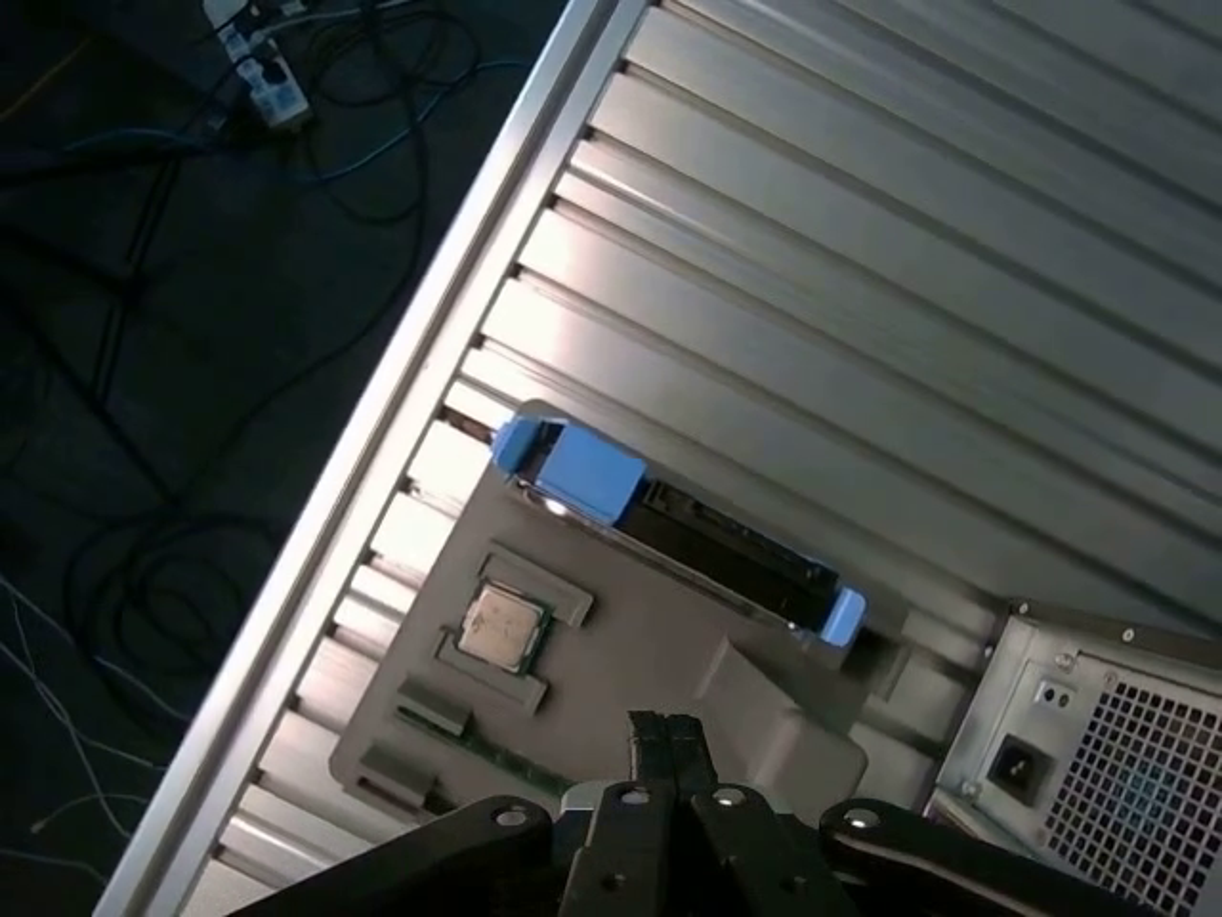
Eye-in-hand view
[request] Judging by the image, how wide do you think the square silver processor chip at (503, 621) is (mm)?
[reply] It measures about 35 millimeters.
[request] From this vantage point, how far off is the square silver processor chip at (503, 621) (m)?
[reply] Close to 0.350 meters.
